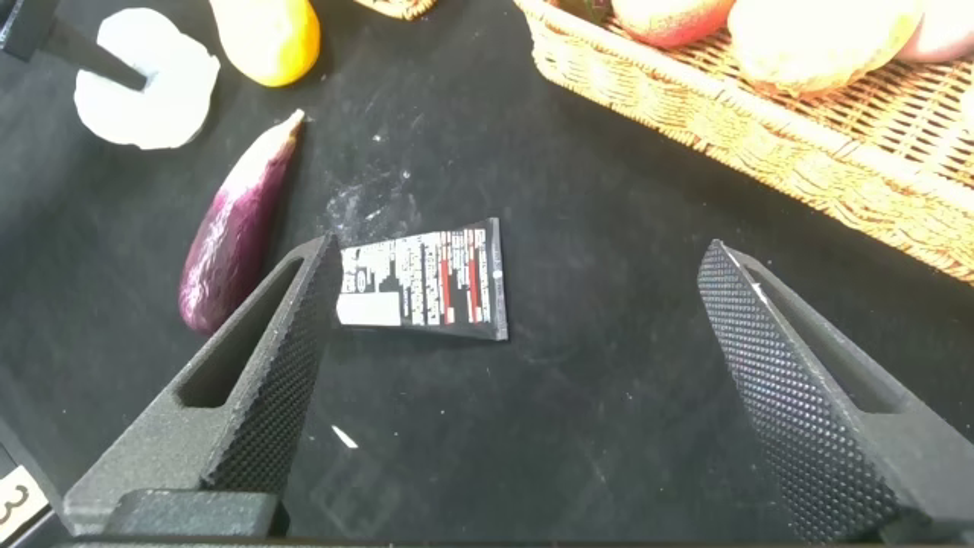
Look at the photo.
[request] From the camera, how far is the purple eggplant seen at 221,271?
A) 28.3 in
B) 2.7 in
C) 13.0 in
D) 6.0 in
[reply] C
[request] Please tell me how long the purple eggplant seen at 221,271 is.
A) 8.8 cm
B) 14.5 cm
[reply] B
